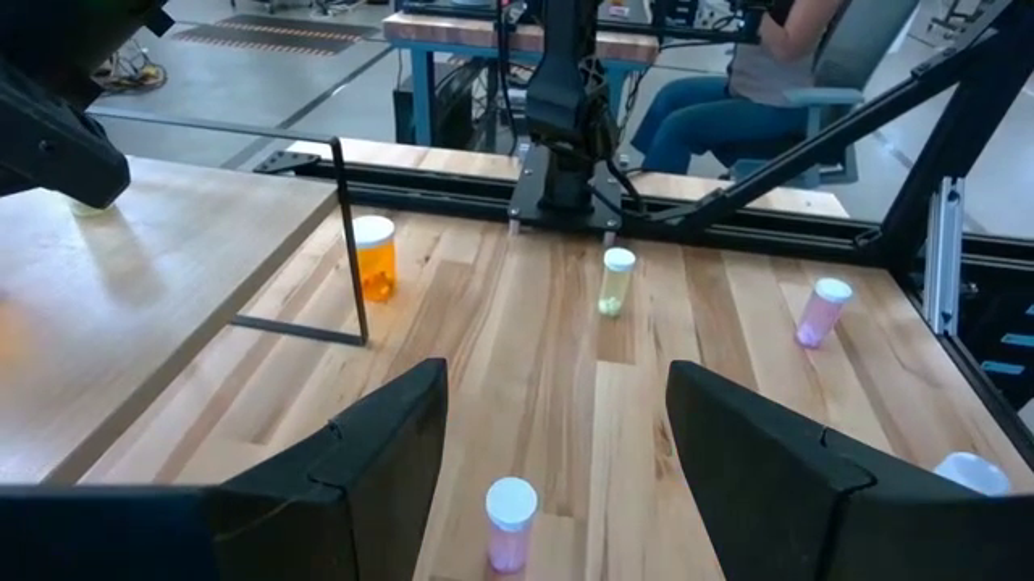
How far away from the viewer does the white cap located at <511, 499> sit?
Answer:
Along the camera's viewing axis, the white cap located at <511, 499> is 27 cm out.
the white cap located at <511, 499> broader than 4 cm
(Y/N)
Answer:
N
